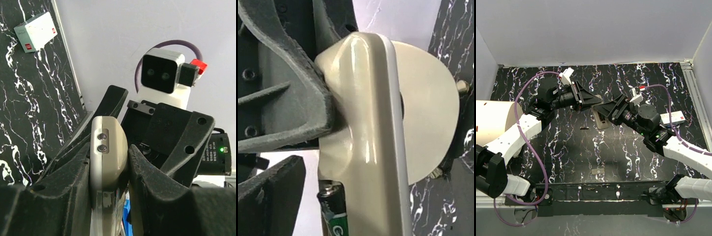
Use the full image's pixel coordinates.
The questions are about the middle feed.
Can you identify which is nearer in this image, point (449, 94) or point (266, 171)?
point (266, 171)

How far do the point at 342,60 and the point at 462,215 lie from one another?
0.074 m

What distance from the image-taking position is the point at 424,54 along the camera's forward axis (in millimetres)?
508

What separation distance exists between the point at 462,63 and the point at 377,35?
51.6 centimetres

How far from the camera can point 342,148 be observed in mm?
126

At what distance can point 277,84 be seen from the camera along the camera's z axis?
16.2 cm

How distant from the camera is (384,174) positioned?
0.383 feet

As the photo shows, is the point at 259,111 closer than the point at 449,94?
Yes

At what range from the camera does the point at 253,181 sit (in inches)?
4.54

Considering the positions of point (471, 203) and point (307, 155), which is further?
point (307, 155)

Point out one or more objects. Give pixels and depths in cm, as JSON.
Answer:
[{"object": "remote control", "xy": [371, 166], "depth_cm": 11.7}]

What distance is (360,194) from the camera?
0.119 m

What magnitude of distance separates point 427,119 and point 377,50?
1.383ft

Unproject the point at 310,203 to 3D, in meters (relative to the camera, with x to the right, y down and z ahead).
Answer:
(-0.101, 0.192, 0.781)

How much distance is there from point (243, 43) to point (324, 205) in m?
0.103

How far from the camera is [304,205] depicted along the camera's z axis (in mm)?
779

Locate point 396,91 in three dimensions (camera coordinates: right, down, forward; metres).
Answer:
(0.015, -0.009, 0.124)

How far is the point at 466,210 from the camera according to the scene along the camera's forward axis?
12.0 centimetres
